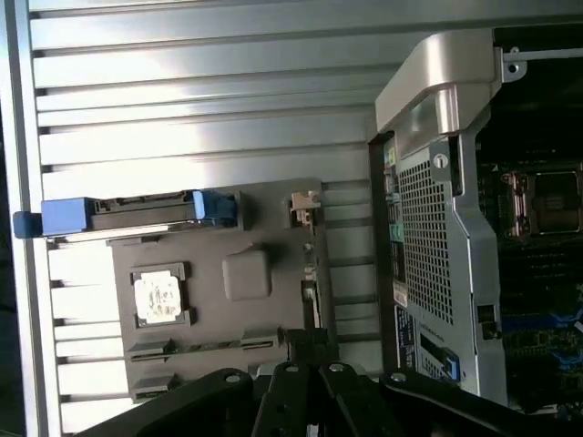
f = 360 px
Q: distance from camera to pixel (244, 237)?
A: I'd say 14.2 inches.
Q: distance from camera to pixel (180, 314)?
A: I'd say 13.8 inches.
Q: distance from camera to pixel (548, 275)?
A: I'd say 13.9 inches.
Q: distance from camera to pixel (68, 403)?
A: I'd say 14.5 inches.
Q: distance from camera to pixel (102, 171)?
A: I'd say 14.4 inches.
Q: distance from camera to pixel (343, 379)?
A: I'd say 4.1 inches.
